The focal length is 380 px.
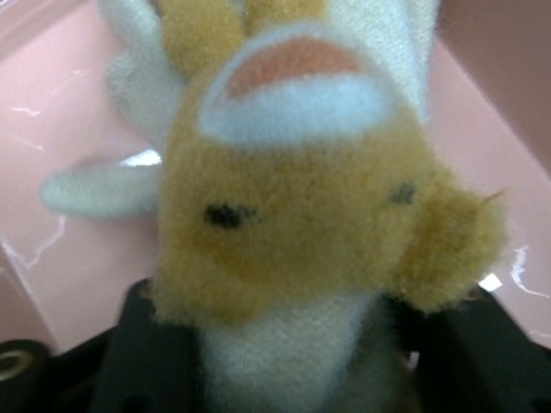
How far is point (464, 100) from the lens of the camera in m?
0.14

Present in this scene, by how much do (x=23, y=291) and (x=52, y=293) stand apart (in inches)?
0.44

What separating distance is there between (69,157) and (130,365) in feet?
0.36

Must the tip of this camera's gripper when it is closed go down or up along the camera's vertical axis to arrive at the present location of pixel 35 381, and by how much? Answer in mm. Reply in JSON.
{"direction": "down", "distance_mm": 19}

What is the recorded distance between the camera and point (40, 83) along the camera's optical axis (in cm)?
14.1

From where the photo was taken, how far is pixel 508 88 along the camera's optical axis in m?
0.13

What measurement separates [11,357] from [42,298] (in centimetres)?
8.8

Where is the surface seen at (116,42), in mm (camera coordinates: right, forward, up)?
(-62, 141, 64)

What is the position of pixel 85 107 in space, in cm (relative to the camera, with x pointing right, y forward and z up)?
(-7.4, 14.0, 3.9)

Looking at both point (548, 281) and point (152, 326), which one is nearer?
point (152, 326)

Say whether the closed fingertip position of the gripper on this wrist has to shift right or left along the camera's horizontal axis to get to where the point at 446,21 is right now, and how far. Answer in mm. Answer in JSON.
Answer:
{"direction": "right", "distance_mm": 59}

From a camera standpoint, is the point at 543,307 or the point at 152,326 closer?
the point at 152,326

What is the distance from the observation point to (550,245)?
134 mm

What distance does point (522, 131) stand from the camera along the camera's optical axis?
0.14 meters

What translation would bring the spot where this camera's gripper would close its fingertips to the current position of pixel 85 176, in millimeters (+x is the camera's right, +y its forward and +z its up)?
(-66, 7, 18)

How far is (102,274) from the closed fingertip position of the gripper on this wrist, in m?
0.07

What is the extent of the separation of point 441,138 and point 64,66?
14.6cm

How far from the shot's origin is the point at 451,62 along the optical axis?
139mm

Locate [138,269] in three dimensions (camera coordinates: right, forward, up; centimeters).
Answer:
(-5.1, 13.6, -2.3)

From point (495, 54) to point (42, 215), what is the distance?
0.17 metres

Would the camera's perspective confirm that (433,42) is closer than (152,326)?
No

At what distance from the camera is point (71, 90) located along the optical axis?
0.463 feet

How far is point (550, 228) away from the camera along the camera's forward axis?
0.441ft

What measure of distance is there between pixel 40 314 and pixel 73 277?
0.02 m

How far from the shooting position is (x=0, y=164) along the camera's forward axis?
0.14 meters
